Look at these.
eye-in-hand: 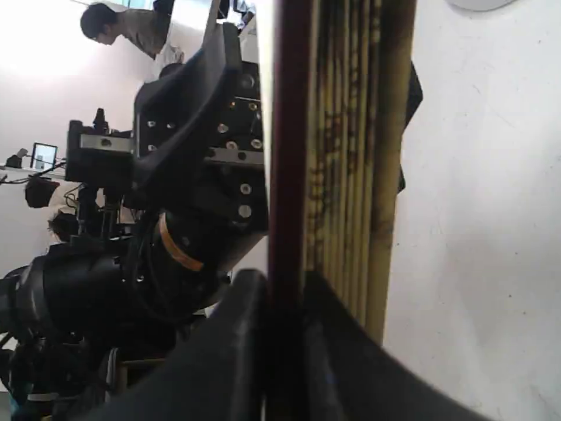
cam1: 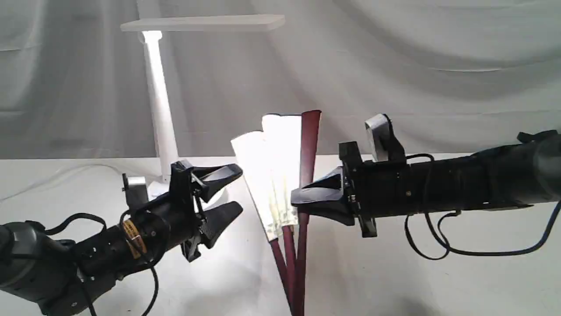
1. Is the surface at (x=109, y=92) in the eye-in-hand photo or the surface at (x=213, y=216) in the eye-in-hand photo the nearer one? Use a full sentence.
Of the surface at (x=109, y=92) in the eye-in-hand photo and the surface at (x=213, y=216) in the eye-in-hand photo, the lower depth value goes to the surface at (x=213, y=216) in the eye-in-hand photo.
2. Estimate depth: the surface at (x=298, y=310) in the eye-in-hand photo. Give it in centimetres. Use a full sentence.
The z-distance from the camera to the surface at (x=298, y=310) in the eye-in-hand photo is 10.0 cm.
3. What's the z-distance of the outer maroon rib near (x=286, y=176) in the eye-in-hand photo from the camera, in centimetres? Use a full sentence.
The scene depth at the outer maroon rib near (x=286, y=176) in the eye-in-hand photo is 9.4 cm.
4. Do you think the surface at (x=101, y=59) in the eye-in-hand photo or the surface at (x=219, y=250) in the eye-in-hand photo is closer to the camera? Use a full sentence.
Between the surface at (x=101, y=59) in the eye-in-hand photo and the surface at (x=219, y=250) in the eye-in-hand photo, the lens is nearest to the surface at (x=219, y=250) in the eye-in-hand photo.
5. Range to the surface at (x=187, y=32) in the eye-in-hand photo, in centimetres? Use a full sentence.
From the lens, the surface at (x=187, y=32) in the eye-in-hand photo is about 188.5 cm away.
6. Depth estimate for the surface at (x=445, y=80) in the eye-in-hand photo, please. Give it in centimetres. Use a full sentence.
The z-distance from the camera to the surface at (x=445, y=80) in the eye-in-hand photo is 35.7 cm.
